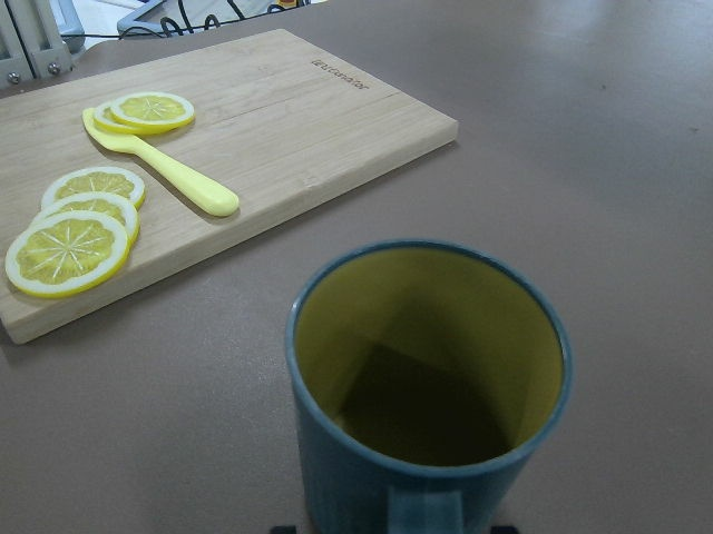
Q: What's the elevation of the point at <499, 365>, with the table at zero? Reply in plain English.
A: It's 2.4 inches up.
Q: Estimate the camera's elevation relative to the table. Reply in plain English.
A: It's 8.4 inches up.
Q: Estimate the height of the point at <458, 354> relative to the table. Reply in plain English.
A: Its height is 2.0 inches.
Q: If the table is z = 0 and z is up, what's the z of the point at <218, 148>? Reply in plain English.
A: Its height is 0.7 inches.
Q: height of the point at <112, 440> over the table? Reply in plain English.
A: Its height is 0.0 inches.
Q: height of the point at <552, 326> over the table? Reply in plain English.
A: It's 3.8 inches up.
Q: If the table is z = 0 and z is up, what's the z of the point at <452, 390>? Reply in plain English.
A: It's 1.2 inches up.
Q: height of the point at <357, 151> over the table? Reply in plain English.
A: It's 0.7 inches up.
